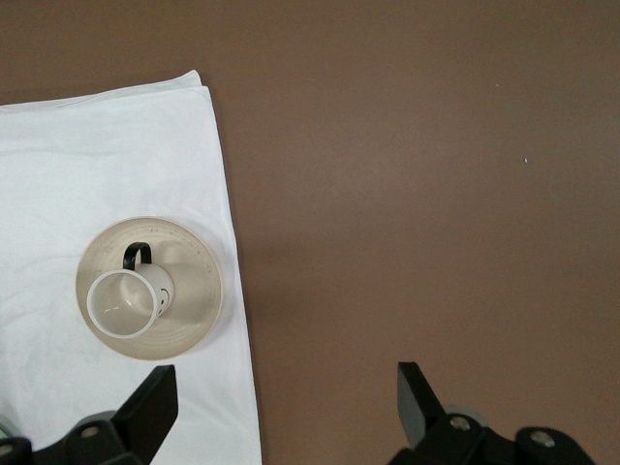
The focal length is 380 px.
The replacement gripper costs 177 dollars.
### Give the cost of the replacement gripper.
177 dollars.

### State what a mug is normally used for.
Drinking hot beverages.

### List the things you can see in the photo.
A white mug with a black handle on a beige plate, a white cloth, a brown surface and two black gripper fingers are in view.

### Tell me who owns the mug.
Can't tell from the photo.

### I want to know how far the mug located at (121, 302) is from the spot at (147, 425). Measure in m.
~0.537 metres

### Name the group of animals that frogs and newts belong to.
Frogs and newts are amphibians.

### Compared with the spot at (147, 425), is the spot at (582, 33) closer to the camera?
no

### the depth at the mug located at (121, 302), in m?
Estimated at 0.595 metres.

